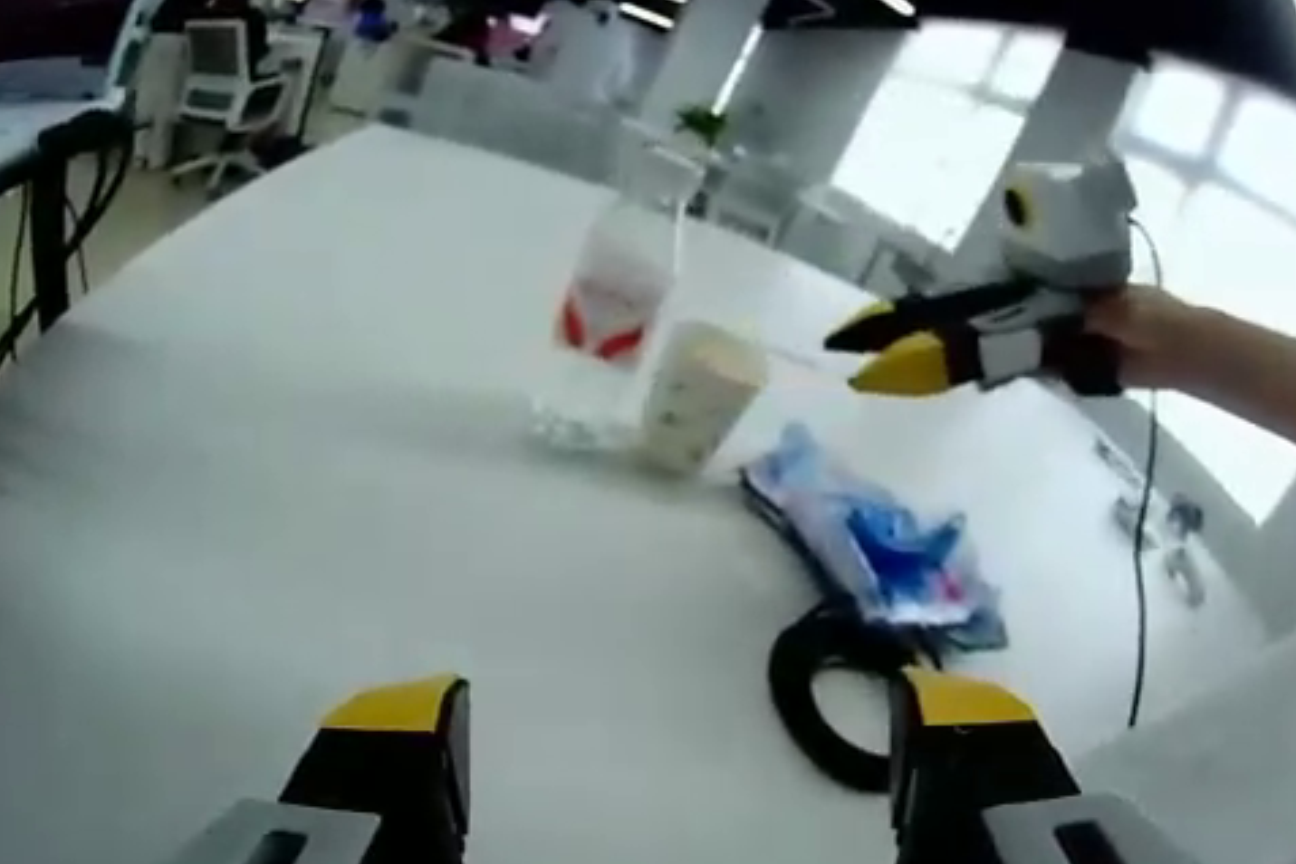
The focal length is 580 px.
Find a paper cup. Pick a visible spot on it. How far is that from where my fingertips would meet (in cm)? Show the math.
Where the fingertips would meet: at (648, 661), depth ≈ 12.4 cm
Paper cup: at (691, 395), depth ≈ 33.3 cm
Forward = object depth - fingertip depth = 33.3 - 12.4 = 20.9 cm
Right of the fingertips ≈ 2.1 cm
Down from the fingertips ≈ -7.6 cm
Distance = sqrt(forward^2 + right^2 + down^2) = sqrt(20.9^2 + 2.1^2 + (-7.6)^2) = 22.3 cm
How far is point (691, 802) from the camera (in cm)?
19.2
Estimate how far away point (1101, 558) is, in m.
0.606
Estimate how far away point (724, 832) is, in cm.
18.5
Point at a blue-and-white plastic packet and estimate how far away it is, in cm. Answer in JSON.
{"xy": [870, 544], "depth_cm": 30.7}
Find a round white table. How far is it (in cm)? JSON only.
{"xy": [224, 558], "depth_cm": 18.5}
